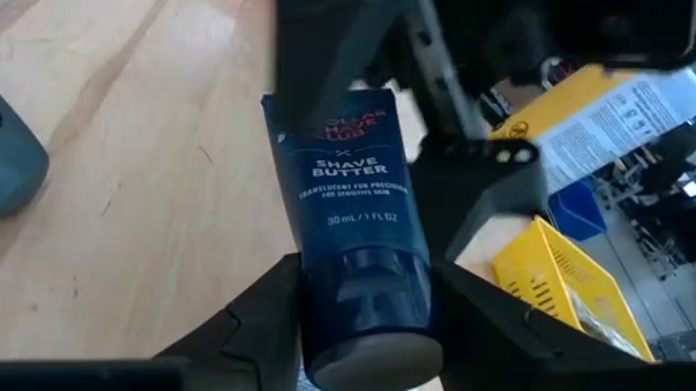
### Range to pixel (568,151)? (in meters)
0.495 meters

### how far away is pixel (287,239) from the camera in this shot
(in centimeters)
23.9 centimeters

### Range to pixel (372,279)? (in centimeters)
8.4 centimeters

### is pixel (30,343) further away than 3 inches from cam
yes

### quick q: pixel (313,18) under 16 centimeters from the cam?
yes

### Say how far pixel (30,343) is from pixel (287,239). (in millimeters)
130 millimeters

